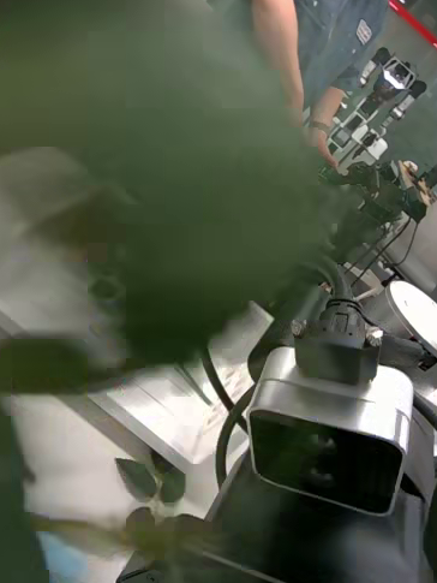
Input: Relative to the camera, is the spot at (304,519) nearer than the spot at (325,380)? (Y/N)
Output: N
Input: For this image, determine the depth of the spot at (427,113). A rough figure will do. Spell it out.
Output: three hundred eighty centimetres
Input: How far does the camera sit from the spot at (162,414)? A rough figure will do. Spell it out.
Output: sixty-four centimetres
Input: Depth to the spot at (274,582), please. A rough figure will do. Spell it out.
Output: fourteen centimetres
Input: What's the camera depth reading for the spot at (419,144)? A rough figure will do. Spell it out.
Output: three hundred ninety-two centimetres
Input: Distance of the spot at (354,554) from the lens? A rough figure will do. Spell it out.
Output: fifteen centimetres
